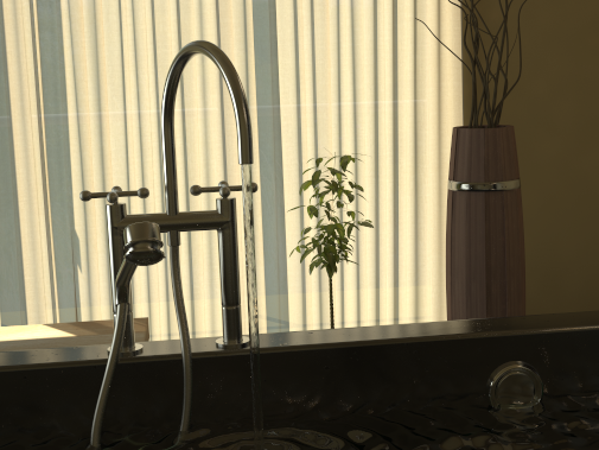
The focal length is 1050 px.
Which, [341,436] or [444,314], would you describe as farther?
[444,314]

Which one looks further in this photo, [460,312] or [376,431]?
[460,312]

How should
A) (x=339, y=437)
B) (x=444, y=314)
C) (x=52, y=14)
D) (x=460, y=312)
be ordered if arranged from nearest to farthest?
1. (x=339, y=437)
2. (x=460, y=312)
3. (x=52, y=14)
4. (x=444, y=314)

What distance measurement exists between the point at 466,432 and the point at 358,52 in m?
2.36

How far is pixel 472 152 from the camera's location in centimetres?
306

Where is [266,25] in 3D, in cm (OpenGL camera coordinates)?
(-12, 70, -368)

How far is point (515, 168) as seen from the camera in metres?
3.10

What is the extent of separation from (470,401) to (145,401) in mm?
499

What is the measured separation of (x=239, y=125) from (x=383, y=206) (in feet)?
8.09

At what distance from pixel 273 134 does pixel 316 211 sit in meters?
0.69

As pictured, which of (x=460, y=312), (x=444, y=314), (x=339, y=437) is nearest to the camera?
(x=339, y=437)

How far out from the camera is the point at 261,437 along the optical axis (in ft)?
4.65

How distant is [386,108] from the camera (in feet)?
12.3

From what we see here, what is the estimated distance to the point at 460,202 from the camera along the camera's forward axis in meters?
3.10

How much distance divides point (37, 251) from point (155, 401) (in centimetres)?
223

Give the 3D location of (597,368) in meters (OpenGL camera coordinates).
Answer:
(0.47, -0.23, -1.65)

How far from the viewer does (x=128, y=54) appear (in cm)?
364

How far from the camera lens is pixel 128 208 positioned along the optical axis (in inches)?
146

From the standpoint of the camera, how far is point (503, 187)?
306 cm

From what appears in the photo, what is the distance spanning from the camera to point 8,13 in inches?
141

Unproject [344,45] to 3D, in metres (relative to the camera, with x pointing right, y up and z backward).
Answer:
(0.16, 0.63, -3.70)

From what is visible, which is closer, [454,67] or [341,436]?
[341,436]

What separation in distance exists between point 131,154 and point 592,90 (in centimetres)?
170
